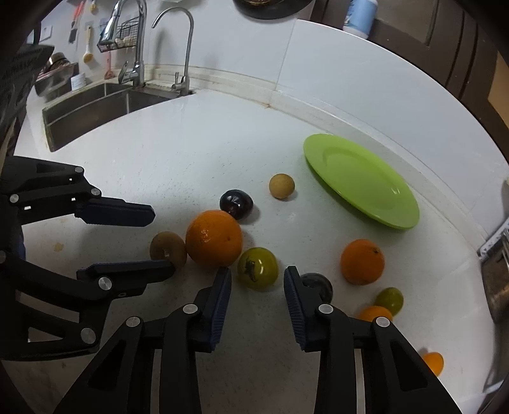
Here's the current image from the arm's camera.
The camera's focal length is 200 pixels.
If a laser pointer held at the tan round fruit seen at (281, 186) put its dot on the brown kiwi, in which direction across the image was it shining, left or right?
left
From which side of the photo should a sideways-moving cover start so that the brown kiwi stays visible longer than the tan round fruit seen at (281, 186), right or left?
right
If the two objects were slid sideways until they lined up along the camera's line of sight, which would be blocked from view, the tan round fruit seen at (281, 186) or the brown kiwi?
the tan round fruit
If the robot shifts sideways to the camera's left, does it go away from or toward the empty green plate seen at (359, 178)?
away from
Reading the photo as a north-up map, which of the tan round fruit seen at (281, 186) or the brown kiwi would you reach first when walking in from its southern edge?
the brown kiwi
